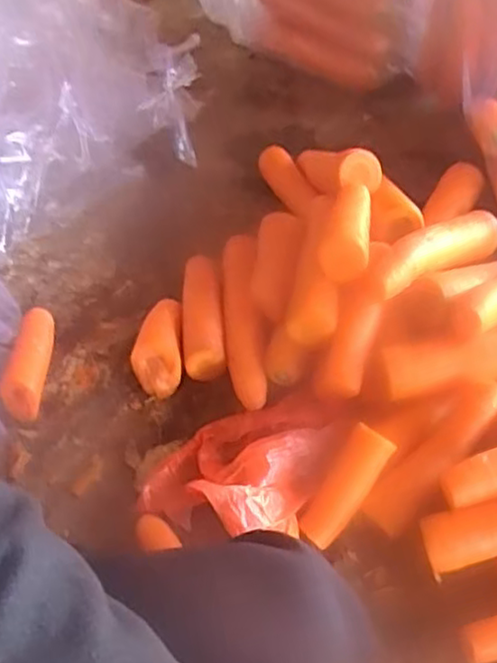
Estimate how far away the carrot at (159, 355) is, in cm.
64.9
